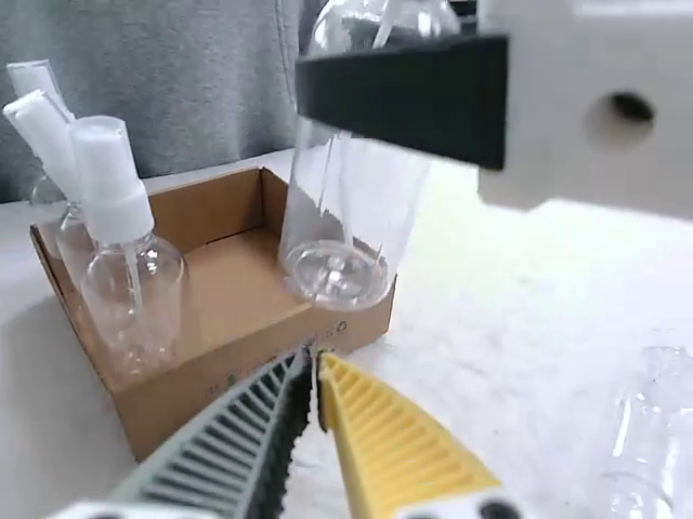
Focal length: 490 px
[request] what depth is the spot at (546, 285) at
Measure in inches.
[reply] It's 12.9 inches away.
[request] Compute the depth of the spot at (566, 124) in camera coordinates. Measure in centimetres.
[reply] 7.3 centimetres, roughly.
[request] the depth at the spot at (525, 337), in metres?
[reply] About 0.288 metres.
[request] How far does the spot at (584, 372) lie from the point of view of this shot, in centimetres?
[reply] Its depth is about 26.6 centimetres.
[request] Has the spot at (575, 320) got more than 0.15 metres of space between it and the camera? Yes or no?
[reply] Yes.
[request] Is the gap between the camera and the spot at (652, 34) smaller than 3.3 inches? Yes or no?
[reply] Yes.
